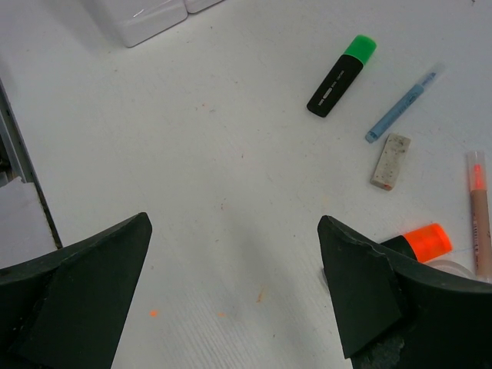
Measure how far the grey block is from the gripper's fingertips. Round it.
0.20m.

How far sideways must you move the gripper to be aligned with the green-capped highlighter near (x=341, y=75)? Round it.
0.11m to the right.

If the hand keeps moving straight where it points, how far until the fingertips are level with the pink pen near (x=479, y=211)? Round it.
0.07m.

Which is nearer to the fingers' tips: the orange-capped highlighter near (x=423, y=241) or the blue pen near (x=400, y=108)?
The orange-capped highlighter.

